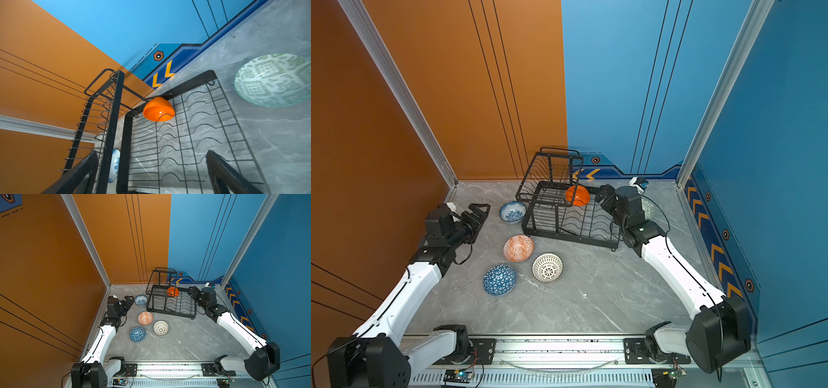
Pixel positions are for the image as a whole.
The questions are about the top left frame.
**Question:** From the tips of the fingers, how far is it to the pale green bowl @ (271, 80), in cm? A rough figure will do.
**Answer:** Roughly 34 centimetres

